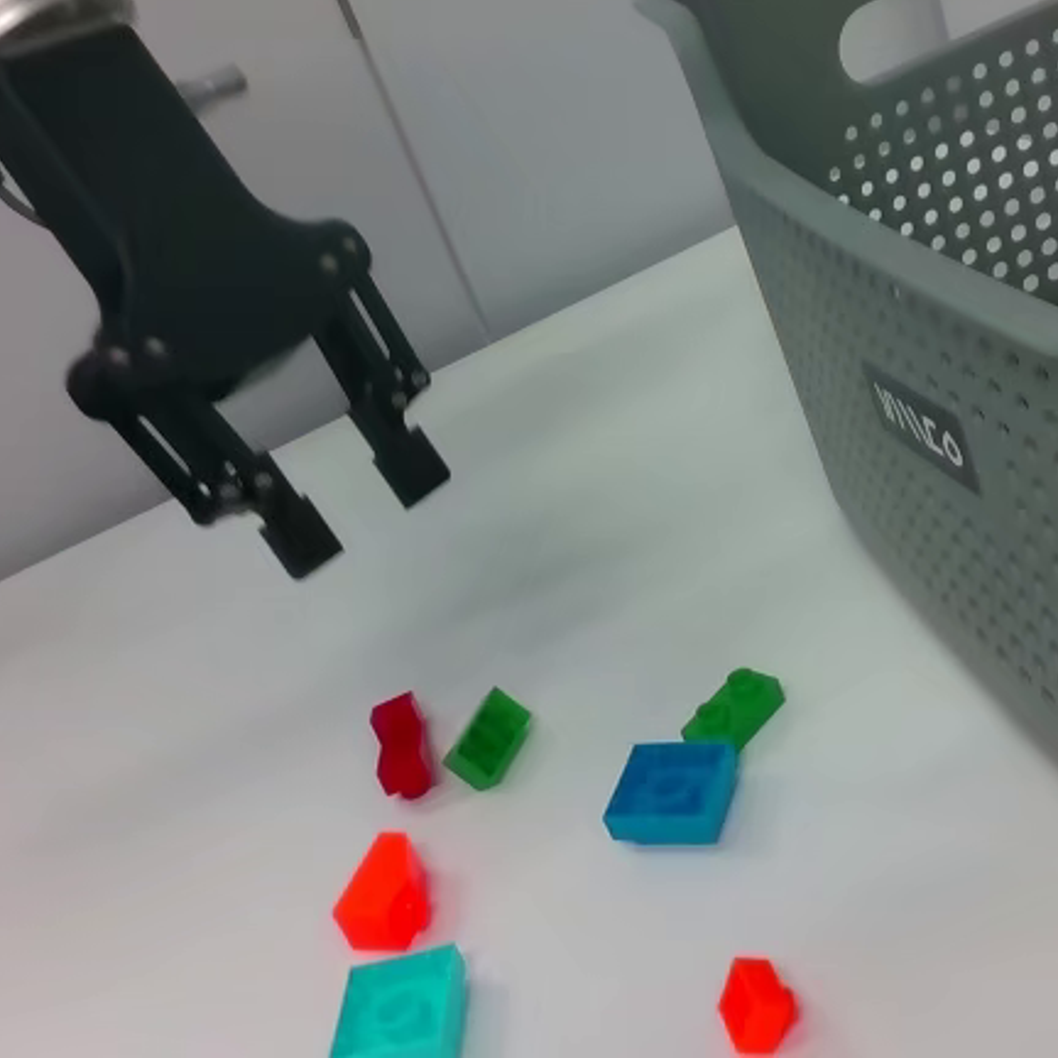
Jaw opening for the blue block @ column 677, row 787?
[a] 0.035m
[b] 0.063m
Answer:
[a]
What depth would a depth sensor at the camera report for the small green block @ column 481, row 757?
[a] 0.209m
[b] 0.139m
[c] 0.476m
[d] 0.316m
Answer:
[c]
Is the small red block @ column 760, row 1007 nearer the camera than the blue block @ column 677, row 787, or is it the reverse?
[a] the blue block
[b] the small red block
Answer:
[b]
